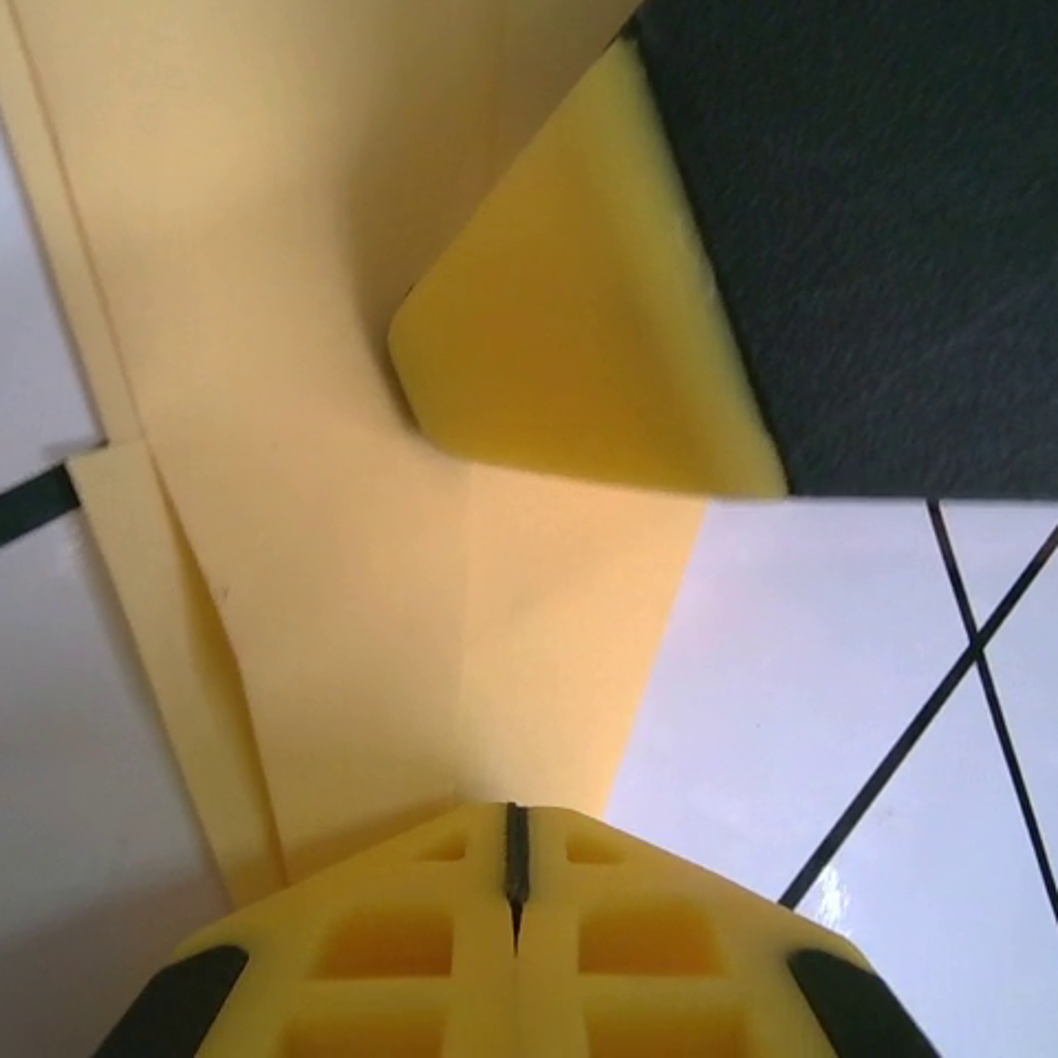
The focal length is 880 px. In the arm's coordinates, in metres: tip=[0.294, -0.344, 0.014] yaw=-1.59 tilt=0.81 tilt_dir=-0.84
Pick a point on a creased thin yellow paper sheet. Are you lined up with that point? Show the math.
Creased thin yellow paper sheet: pixel (247, 170)
Going straight down, the gripper lands at: (487, 839)
Offset right in the image ≈ -0.029 m
Offset up in the image ≈ 0.068 m
Image right, in the arm's axes = (cos(yaw), sin(yaw)) = (cos(-1.59), sin(-1.59)) = (-0.019, -1.000)
Image up, in the arm's axes = (-sin(yaw), cos(yaw)) = (1.000, -0.019)
Move = offset right × image right + offset up × image up = -0.029 × (-0.019, -1.000) + 0.068 × (1.000, -0.019) = (0.069, 0.028) m
Target = tip + move = (0.294, -0.344) + (0.069, 0.028) = (0.363, -0.316) m
Distance to move = √(0.069² + 0.028²) = 0.074 m
Lined up (within 0.02 m)? 0.074 ≥ 0.02, so no
